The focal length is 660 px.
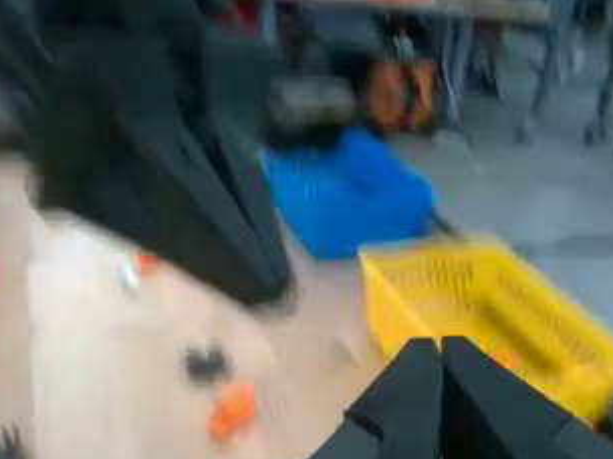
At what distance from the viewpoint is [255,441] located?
0.362 meters

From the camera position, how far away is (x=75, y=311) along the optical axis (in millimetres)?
451

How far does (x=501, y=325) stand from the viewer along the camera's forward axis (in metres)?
0.454

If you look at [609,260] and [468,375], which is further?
[609,260]

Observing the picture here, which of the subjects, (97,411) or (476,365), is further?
(97,411)

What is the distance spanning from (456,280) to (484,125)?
12.006ft

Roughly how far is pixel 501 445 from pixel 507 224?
277.7 centimetres

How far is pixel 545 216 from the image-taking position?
2.823m

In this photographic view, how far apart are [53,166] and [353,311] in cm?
32.1

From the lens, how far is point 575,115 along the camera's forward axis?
163.68 inches

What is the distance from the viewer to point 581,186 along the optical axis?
3.216 m

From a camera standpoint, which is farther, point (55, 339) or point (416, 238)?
point (416, 238)

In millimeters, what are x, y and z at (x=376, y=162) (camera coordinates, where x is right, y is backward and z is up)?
(68, -629, 65)

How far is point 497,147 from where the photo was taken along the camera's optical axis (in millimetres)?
3637

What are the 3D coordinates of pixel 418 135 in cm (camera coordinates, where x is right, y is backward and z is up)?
(63.7, -366.7, 52.7)

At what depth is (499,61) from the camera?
4286 millimetres

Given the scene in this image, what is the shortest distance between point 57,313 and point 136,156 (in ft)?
0.970

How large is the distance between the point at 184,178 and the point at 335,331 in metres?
0.289

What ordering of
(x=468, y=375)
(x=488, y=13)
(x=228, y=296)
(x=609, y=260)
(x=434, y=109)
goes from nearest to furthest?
1. (x=468, y=375)
2. (x=228, y=296)
3. (x=609, y=260)
4. (x=488, y=13)
5. (x=434, y=109)

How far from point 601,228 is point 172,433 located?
2.780m

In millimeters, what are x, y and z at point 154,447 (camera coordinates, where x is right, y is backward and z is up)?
(-80, -353, -116)

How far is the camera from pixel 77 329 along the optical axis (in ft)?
1.421

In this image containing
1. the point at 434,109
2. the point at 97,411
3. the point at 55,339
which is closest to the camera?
the point at 97,411
